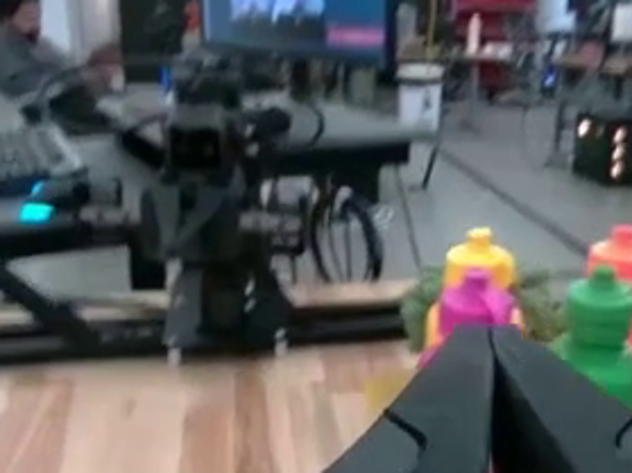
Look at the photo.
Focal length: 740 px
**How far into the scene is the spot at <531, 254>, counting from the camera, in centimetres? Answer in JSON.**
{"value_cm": 356.6}

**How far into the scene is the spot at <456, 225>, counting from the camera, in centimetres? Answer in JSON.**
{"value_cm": 404.4}

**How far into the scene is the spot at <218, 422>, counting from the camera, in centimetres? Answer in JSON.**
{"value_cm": 66.4}

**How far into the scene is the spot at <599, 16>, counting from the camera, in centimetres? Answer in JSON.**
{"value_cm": 544.2}

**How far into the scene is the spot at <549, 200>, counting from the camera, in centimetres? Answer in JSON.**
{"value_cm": 451.7}

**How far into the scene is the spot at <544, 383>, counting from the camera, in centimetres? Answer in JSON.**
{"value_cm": 8.1}

